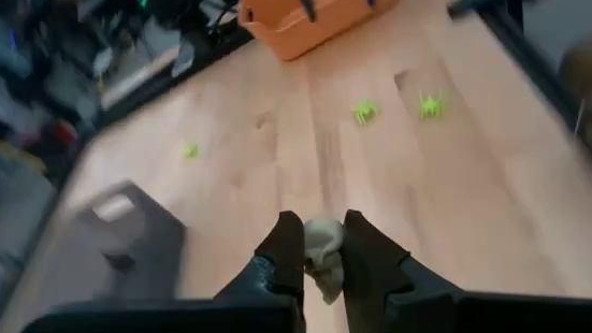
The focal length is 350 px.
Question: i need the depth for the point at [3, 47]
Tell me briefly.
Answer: 3.745 m.

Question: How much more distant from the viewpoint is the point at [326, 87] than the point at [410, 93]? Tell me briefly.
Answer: It's 0.075 m deeper.

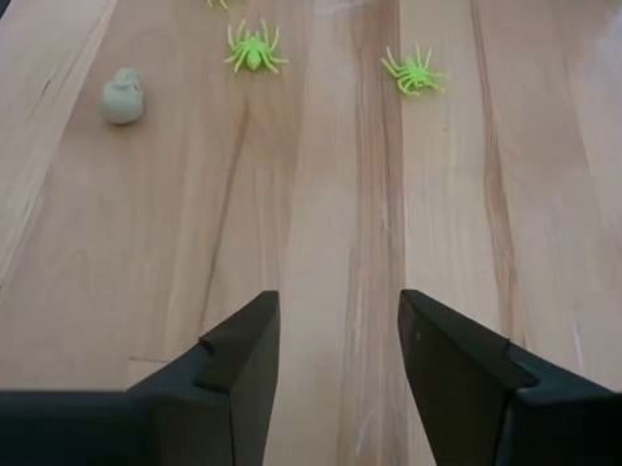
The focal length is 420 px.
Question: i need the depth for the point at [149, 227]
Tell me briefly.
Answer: 0.157 m.

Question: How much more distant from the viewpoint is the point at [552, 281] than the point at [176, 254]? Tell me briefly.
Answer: It's 0.028 m deeper.

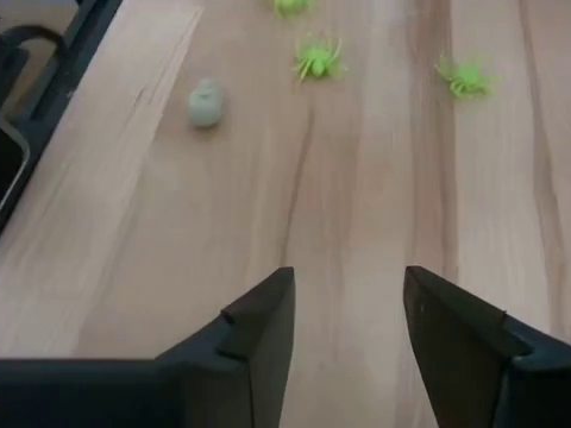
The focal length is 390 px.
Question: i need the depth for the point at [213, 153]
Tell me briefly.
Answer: 0.180 m.

